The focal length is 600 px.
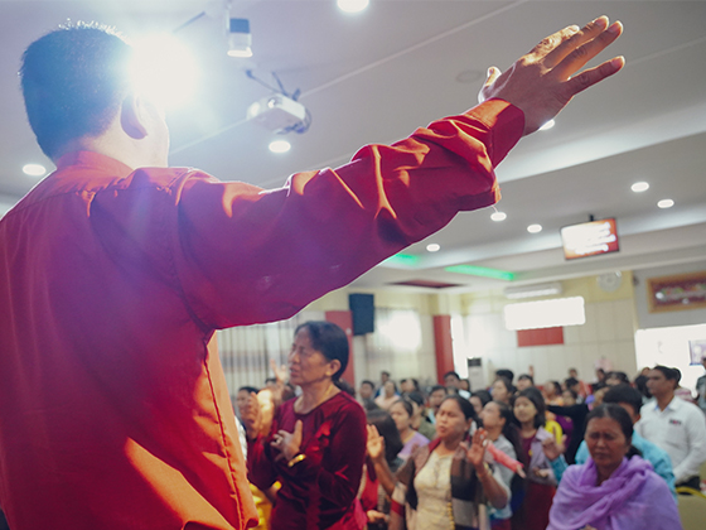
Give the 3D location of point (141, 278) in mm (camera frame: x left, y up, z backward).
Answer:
(219, -14, -621)

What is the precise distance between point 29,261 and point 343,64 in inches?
132

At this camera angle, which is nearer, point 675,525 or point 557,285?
point 675,525

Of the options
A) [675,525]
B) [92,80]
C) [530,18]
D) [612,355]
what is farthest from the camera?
[612,355]

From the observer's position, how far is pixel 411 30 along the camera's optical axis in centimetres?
340

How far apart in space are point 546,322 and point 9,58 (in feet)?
44.6

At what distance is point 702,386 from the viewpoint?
8958 mm

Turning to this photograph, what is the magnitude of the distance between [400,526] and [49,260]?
291 centimetres

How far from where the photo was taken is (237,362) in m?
10.7

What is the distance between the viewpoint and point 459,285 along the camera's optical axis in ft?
45.9

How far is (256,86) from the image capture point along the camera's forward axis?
3.94 metres

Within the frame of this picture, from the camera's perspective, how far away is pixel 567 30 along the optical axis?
0.68m

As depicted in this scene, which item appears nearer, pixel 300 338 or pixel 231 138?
pixel 300 338

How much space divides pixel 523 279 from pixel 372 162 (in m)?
13.9

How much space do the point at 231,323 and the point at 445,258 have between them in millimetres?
9907

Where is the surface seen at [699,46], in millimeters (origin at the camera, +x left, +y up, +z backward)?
(-2253, 1424, -3897)

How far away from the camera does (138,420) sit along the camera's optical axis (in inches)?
24.6

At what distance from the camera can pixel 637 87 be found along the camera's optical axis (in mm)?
4463

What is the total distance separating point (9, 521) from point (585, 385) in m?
12.5

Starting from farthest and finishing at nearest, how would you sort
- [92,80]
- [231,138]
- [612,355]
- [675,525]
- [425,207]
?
[612,355], [231,138], [675,525], [92,80], [425,207]

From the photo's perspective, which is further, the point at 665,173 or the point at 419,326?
the point at 419,326

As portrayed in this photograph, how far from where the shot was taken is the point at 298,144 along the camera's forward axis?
16.9ft

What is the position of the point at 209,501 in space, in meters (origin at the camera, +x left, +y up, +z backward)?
(0.15, -0.25, -0.64)
